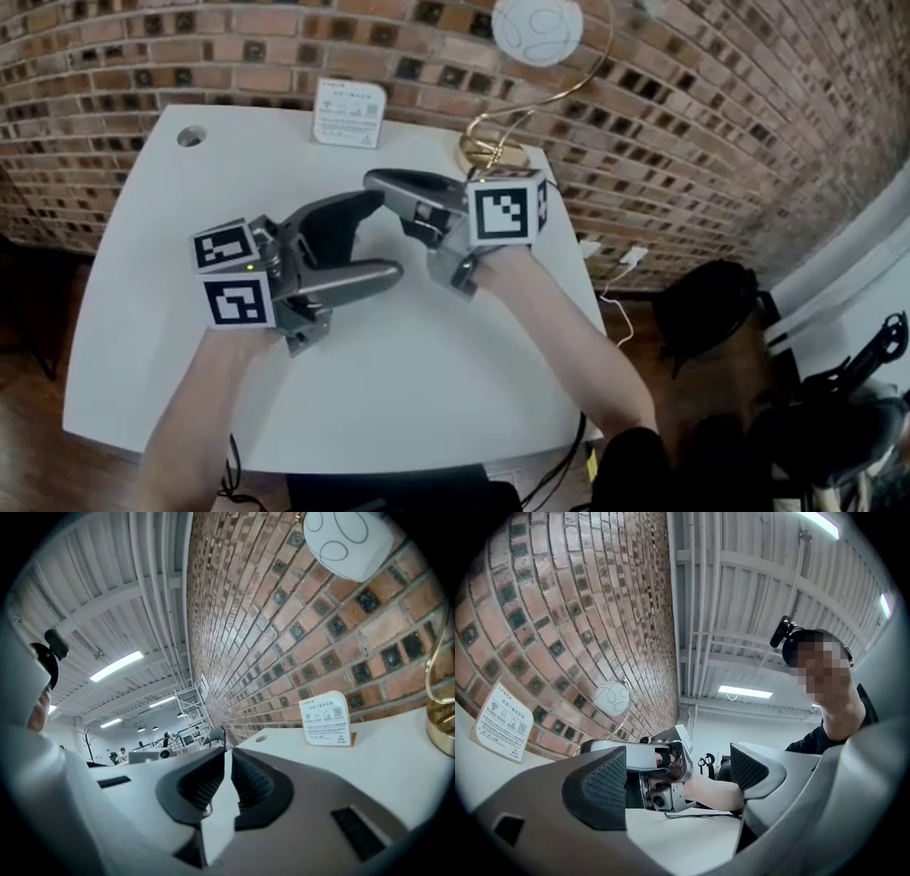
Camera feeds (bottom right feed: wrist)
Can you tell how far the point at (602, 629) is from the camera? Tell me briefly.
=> 1.2 ft or so.
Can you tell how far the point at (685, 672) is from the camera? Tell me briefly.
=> 8.4 ft or so.
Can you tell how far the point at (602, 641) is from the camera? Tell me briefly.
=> 1.2 ft or so.
